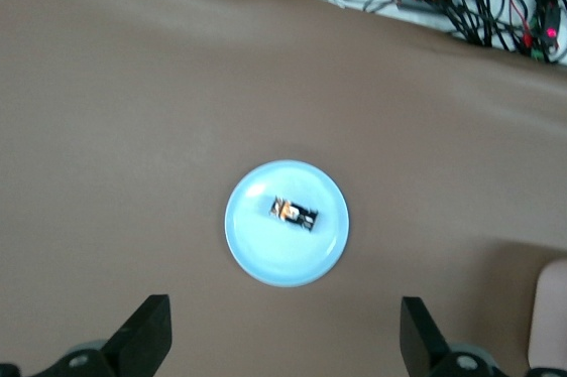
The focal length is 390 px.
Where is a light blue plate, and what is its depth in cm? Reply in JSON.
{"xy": [282, 254], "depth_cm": 59.3}
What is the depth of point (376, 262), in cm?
60.5
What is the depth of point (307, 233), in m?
0.598
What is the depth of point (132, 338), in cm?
11.8
